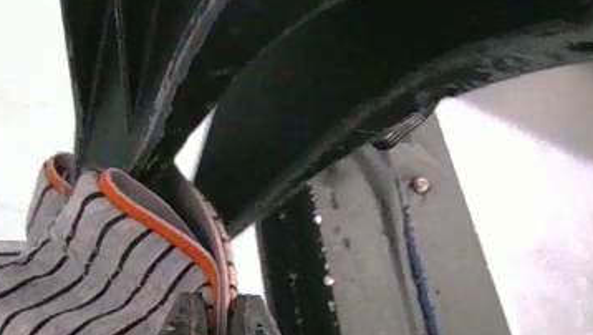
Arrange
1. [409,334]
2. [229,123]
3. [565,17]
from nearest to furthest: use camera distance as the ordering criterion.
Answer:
1. [565,17]
2. [229,123]
3. [409,334]

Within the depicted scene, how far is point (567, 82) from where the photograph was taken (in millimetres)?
641

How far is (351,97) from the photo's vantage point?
0.526 ft

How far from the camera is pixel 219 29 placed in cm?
12.5

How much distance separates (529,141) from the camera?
526 millimetres

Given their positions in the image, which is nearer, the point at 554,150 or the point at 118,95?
the point at 118,95

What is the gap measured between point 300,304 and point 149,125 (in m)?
0.19

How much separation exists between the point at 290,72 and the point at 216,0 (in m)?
0.06

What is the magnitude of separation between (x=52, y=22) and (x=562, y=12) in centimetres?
23.3

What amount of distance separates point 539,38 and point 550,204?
376mm

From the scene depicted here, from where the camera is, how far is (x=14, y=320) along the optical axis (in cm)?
17.7

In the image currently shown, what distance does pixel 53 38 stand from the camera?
0.30 m

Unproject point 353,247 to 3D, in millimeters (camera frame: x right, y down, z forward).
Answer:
(26, 38, 340)

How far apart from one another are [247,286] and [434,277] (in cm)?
11.5

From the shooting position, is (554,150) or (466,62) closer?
(466,62)

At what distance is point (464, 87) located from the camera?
160 mm

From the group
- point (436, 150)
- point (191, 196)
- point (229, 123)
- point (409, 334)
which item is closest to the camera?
point (191, 196)

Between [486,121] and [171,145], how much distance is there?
1.262ft

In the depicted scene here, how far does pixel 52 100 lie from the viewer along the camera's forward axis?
0.920 ft

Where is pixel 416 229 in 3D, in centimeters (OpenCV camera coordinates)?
(6.1, 3.3, 37.6)

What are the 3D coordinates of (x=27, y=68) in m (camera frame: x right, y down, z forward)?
(-0.108, -0.040, 0.281)

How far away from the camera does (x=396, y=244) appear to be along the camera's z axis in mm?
361
